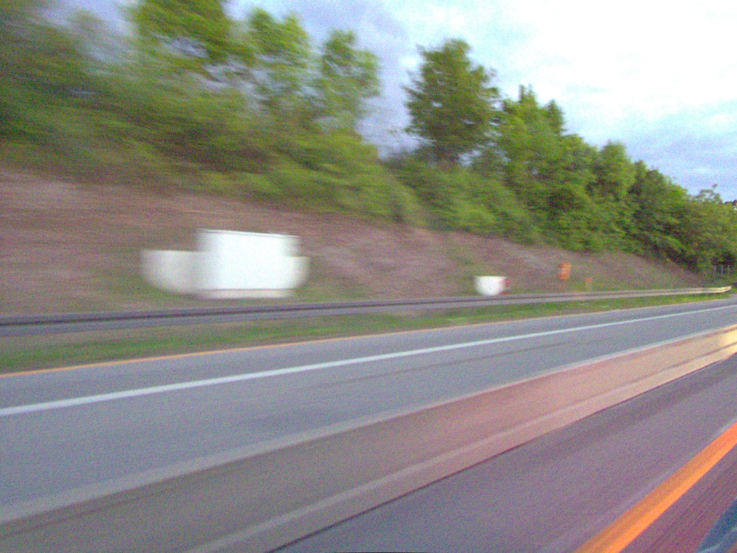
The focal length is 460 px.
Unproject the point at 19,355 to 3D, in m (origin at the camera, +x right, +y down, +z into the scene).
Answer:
(-5.46, 1.19, 7.37)

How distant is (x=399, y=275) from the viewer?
19.0 m

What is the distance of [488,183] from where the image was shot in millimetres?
31421

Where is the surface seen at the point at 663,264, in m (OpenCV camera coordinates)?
(27.03, -1.09, 40.99)

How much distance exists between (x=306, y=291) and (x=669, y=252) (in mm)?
43123

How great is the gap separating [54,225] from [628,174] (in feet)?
131

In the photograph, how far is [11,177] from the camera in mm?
14914

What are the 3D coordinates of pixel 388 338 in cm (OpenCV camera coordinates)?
(48, 135, 1042)

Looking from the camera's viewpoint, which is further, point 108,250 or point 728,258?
point 728,258

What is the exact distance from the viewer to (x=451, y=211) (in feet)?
87.4

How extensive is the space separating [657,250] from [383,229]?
36.2 metres

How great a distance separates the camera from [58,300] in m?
11.0

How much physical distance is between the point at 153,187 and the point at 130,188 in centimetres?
94

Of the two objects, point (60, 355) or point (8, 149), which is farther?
point (8, 149)

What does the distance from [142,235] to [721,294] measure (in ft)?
112

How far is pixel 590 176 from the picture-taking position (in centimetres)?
3577

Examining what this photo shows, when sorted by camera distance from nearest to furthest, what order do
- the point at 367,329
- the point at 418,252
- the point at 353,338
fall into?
the point at 353,338 < the point at 367,329 < the point at 418,252

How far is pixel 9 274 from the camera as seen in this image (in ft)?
37.0

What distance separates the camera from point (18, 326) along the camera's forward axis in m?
7.39

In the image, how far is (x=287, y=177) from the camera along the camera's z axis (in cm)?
2183

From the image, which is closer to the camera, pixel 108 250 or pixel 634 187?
pixel 108 250

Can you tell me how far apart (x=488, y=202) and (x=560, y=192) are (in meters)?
8.23

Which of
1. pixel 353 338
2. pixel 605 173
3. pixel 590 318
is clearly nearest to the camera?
pixel 353 338
